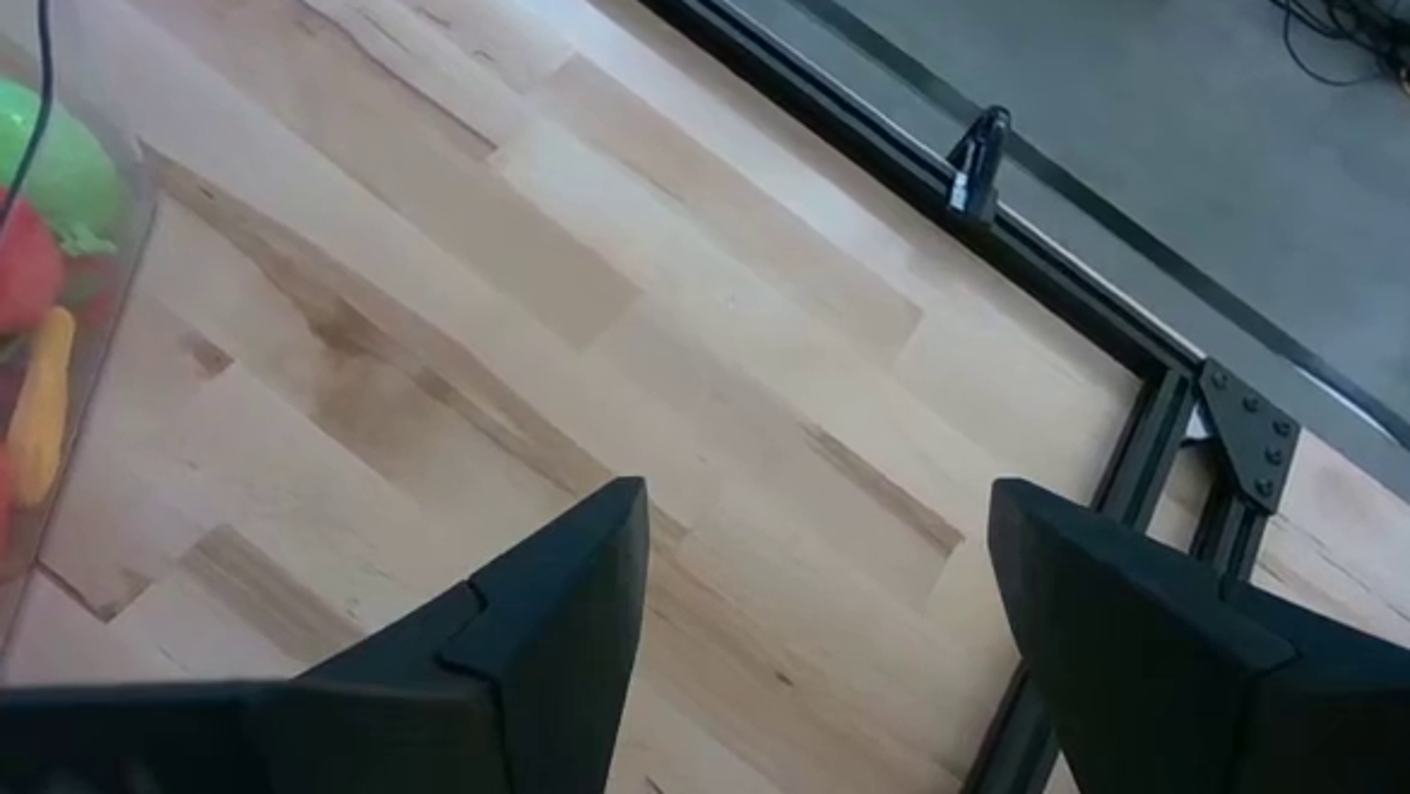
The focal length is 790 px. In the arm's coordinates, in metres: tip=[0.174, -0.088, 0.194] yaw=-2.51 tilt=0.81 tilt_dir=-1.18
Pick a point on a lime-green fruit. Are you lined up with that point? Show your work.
Lime-green fruit: at (73, 188)
Going straight down, the gripper lands at: (662, 644)
Error right in the picture ≈ -0.239 m
Error up in the picture ≈ 0.160 m
Picture right, in the arm's axes = (cos(yaw), sin(yaw)) = (cos(-2.51), sin(-2.51)) = (-0.807, -0.590)
Picture up, in the arm's axes = (-sin(yaw), cos(yaw)) = (0.590, -0.807)
Move = error right · picture right + error up · picture up = -0.239 · (-0.807, -0.590) + 0.160 · (0.590, -0.807) = (0.287, 0.012) m
Goal = tip + move = (0.174, -0.088) + (0.287, 0.012) = (0.461, -0.076) m
Length of the move = √(0.287² + 0.012²) = 0.287 m
Lined up (within 0.02 m)? 0.287 ≥ 0.02, so no
